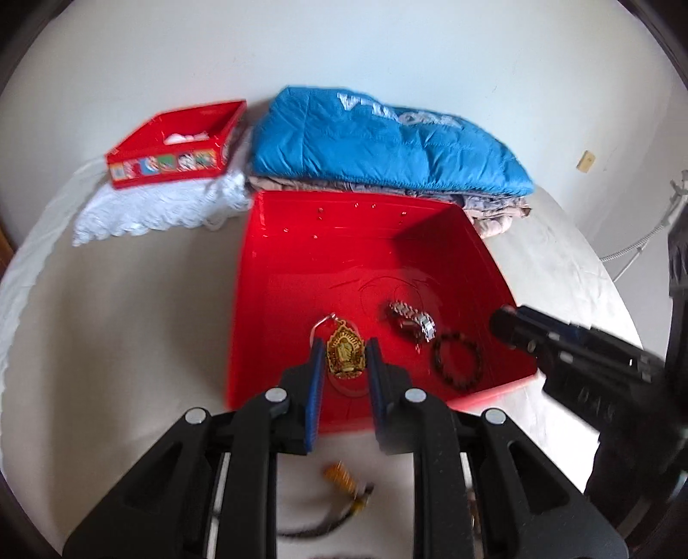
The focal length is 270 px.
Input: Depth of the small red box at x=172, y=150 from the viewer?
Output: Its depth is about 29.5 centimeters.
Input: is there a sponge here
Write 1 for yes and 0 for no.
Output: 0
Input: Let me check the distance from the open red tin at x=344, y=266 to the point at x=284, y=387.
Output: Estimated: 22.5 centimeters.
Input: The point at x=139, y=386 from the silver watch at x=411, y=320, distance?
Output: The distance is about 27.2 centimeters.
Input: What's the depth to the folded blue jacket at x=379, y=141?
Output: Roughly 32.4 centimeters.
